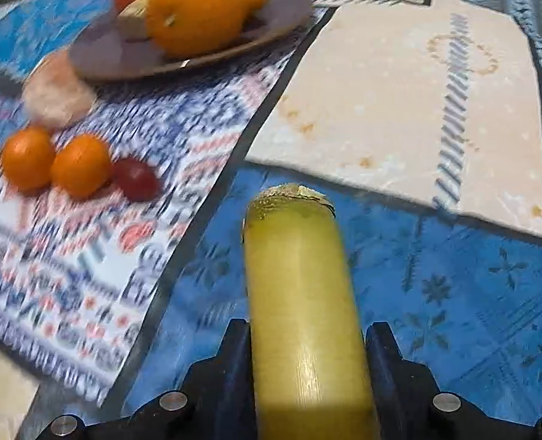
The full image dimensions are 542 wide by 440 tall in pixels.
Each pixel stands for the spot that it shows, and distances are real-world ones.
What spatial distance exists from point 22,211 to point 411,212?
20.5cm

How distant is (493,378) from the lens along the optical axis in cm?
11.4

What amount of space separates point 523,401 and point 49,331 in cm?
19.6

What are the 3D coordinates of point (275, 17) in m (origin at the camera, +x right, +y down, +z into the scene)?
(0.000, -0.153, 0.250)

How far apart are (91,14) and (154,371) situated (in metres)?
0.36

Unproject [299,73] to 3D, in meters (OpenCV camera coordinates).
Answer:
(0.016, -0.091, 0.217)

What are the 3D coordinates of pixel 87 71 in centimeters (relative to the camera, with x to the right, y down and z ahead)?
(-12.8, -10.3, 21.9)

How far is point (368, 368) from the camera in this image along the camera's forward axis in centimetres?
9.8

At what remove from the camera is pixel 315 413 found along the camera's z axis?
0.09 metres

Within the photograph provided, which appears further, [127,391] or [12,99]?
[12,99]

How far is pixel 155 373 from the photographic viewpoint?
0.419 feet

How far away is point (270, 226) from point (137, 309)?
6.7cm

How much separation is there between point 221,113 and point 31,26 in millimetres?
314

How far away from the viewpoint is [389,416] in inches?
2.93

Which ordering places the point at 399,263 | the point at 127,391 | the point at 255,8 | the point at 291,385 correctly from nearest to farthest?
the point at 291,385
the point at 127,391
the point at 399,263
the point at 255,8

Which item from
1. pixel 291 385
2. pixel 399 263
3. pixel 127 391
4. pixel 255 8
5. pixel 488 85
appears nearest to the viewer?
pixel 291 385

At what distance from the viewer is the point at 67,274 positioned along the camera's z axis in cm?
15.0

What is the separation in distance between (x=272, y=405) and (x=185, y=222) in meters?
0.10

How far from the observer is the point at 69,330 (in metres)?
0.13

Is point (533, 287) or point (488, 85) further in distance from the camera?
point (488, 85)

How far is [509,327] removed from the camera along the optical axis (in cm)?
12.4

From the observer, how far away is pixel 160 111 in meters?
0.20

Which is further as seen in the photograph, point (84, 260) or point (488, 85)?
point (488, 85)
